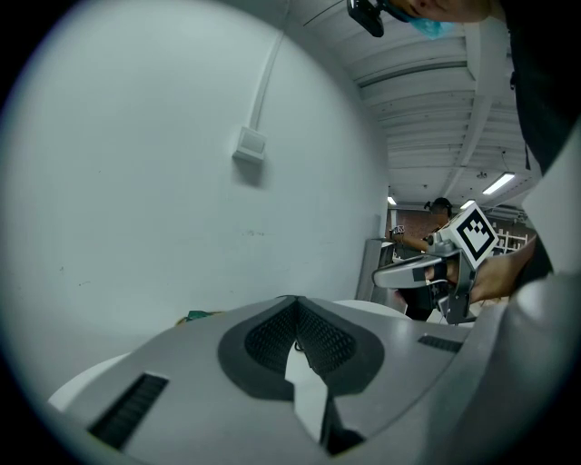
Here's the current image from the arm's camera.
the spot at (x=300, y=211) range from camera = 0.573m.
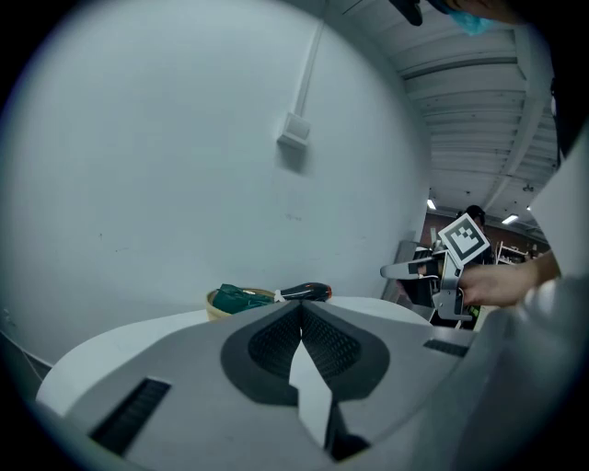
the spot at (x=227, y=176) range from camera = 0.333m.
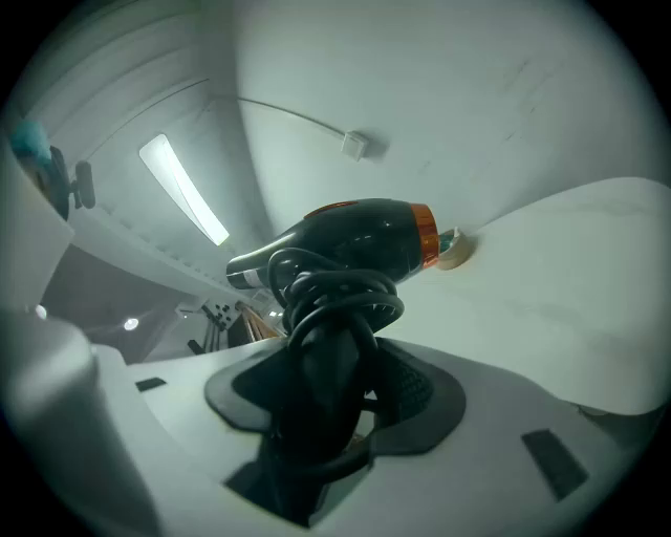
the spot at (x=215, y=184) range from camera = 1.406m.
